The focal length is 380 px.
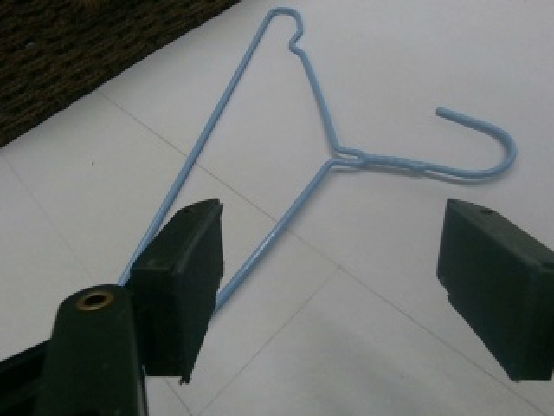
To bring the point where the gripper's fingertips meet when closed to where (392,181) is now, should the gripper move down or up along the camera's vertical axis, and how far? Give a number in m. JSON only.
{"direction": "up", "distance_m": 0.024}

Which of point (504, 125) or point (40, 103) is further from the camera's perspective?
point (40, 103)

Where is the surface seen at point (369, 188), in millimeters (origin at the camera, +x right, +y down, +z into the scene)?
(53, -11, 210)

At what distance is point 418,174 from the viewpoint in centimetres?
20.9

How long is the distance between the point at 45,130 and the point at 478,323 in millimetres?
349

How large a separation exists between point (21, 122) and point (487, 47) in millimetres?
372

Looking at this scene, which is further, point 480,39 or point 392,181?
point 480,39

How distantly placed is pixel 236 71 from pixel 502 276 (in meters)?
0.278

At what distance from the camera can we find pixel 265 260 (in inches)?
7.71

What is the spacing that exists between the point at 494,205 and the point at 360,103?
0.113 m

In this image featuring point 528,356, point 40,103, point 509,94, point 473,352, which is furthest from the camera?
point 40,103

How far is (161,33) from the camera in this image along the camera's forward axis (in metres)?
0.363

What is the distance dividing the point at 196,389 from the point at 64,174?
0.640ft

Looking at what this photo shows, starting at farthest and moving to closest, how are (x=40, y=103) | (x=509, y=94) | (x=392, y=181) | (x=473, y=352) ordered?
(x=40, y=103), (x=509, y=94), (x=392, y=181), (x=473, y=352)

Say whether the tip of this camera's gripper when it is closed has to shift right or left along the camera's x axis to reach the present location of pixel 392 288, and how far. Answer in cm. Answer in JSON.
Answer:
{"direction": "right", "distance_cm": 3.9}

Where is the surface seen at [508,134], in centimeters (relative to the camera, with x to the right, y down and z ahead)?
(13.3, -4.2, 20.8)

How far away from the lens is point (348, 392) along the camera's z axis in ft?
0.489

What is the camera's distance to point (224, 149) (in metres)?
0.257

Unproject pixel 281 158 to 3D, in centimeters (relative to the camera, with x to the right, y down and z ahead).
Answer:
(0.3, -3.1, 24.0)

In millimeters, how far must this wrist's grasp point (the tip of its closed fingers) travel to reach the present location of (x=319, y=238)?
86

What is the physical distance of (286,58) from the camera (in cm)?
31.3

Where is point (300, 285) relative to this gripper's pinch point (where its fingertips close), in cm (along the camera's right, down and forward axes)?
(-0.3, 2.9, 7.1)

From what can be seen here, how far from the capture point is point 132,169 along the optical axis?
26.6 cm

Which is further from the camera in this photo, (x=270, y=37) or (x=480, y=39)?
(x=270, y=37)

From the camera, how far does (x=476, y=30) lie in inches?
11.07

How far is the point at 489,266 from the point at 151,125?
0.877ft

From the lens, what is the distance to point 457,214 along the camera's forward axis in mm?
91
